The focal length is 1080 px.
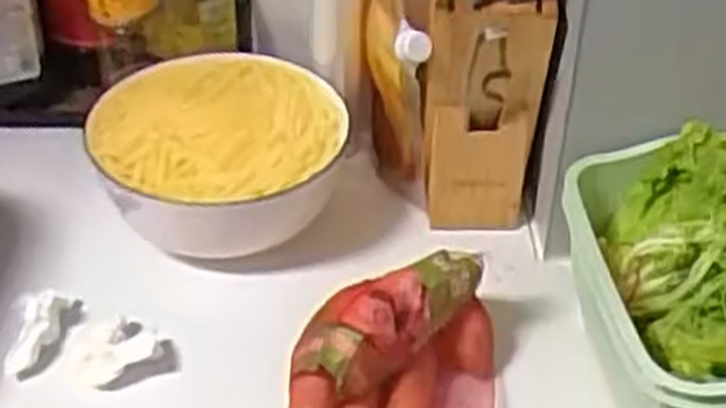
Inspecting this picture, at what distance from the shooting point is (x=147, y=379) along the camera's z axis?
0.778 m

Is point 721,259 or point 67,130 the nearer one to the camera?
point 721,259

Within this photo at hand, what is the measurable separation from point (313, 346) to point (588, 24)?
315 millimetres

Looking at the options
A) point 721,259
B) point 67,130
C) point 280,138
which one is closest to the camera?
point 721,259

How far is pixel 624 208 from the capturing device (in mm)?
785

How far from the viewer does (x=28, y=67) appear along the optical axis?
95.7 cm

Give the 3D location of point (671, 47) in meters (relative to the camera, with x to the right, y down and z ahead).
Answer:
(0.241, -0.122, 0.820)

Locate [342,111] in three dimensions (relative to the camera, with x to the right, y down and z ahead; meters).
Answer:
(-0.016, -0.074, 0.865)

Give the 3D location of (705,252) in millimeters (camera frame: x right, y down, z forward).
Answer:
(229, 33, 707)

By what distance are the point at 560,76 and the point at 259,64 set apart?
25.3 centimetres

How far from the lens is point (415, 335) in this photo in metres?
0.738

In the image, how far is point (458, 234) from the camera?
902 mm

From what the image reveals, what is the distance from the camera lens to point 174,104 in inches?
35.05

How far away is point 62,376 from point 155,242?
4.92 inches

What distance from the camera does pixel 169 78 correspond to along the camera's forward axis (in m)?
0.928

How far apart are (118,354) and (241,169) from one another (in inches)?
6.14

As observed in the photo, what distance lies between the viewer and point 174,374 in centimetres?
78.5

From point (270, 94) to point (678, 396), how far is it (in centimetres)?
41.8

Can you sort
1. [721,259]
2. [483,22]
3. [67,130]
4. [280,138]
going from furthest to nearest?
[67,130] > [280,138] > [483,22] > [721,259]

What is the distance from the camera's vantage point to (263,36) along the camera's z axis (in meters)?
0.962

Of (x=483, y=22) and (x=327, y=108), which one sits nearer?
(x=483, y=22)

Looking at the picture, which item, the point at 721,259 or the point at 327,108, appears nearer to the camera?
the point at 721,259

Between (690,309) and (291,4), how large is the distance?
483mm
